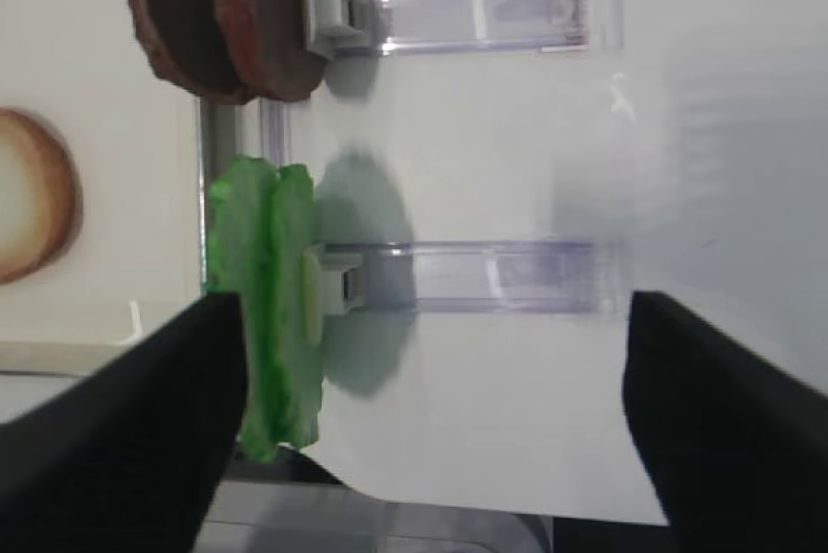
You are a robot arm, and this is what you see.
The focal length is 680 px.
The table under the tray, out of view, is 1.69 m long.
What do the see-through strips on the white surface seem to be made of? Clear plastic
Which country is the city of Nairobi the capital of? Nairobi is the capital of Kenya.
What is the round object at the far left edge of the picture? It looks like a slice of bread or a bun with a brown rim and a pale middle.
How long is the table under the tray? 1.69 m
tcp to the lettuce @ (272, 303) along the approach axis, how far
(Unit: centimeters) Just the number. 11.1
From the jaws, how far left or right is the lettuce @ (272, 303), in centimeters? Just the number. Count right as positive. -5.8
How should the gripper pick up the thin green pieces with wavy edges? Gently, without squeezing too hard.
